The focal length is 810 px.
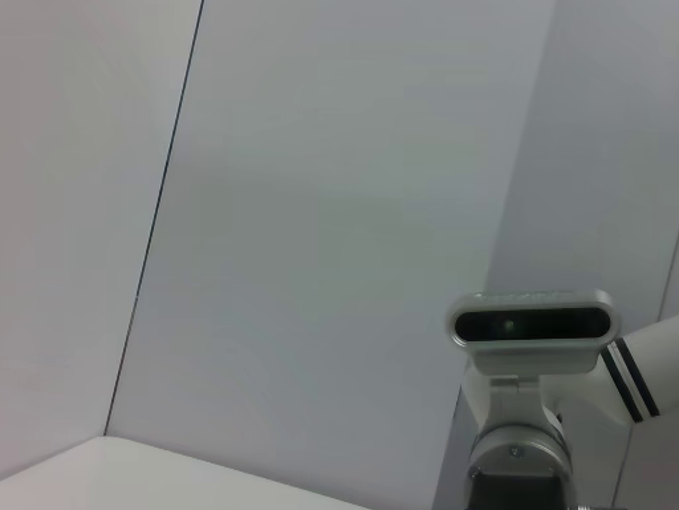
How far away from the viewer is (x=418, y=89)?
0.892 m

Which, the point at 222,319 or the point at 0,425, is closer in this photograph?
the point at 0,425

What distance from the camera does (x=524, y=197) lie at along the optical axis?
0.865 meters

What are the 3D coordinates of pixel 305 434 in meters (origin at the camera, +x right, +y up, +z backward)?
(-0.037, -0.198, -0.891)

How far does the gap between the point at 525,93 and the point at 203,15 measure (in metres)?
0.378

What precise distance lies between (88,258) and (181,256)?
5.83 inches

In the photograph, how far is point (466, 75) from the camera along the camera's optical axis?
884 mm

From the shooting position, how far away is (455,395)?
86.5 centimetres

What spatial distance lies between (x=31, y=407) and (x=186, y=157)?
1.096 feet

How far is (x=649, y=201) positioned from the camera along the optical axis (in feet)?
2.766

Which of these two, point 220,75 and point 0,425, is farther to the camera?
point 220,75

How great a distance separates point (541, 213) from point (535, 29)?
19.6cm

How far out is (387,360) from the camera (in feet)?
2.888

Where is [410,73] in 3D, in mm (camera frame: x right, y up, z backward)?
(78, 200, -895)

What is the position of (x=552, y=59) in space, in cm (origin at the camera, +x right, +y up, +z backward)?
(22.5, 20.7, -86.9)

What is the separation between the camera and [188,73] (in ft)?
3.085

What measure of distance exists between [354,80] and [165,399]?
422 mm

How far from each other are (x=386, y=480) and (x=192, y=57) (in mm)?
526

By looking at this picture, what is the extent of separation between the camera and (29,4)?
615mm

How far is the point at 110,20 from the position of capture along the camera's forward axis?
74.3 cm
